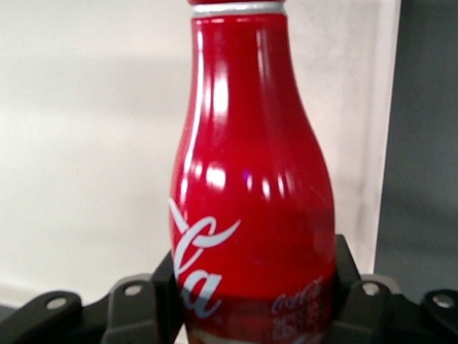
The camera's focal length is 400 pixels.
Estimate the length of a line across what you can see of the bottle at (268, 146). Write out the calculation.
Actual span ≈ 3.9 cm
Opposite edges: (179, 146), (318, 146)
Span in pixels = 318 - 179 = 139 px
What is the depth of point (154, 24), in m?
0.222
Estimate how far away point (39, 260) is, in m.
0.278
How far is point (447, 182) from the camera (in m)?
0.207
